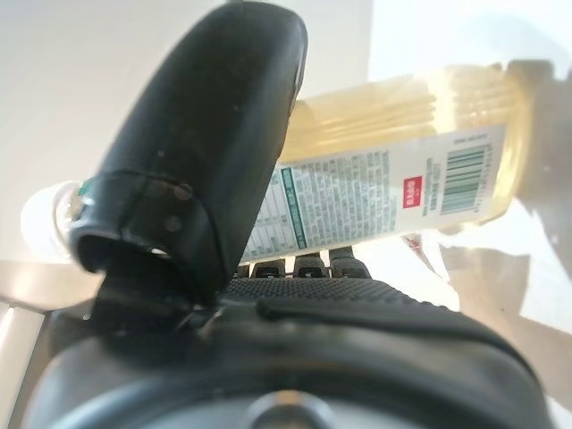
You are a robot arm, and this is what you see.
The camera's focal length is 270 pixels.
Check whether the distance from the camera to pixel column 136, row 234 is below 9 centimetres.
yep

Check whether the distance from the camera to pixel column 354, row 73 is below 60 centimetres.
yep

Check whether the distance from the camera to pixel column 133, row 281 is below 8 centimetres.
yep

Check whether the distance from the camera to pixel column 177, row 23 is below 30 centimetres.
yep

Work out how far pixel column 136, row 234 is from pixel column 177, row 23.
approx 9.5 inches

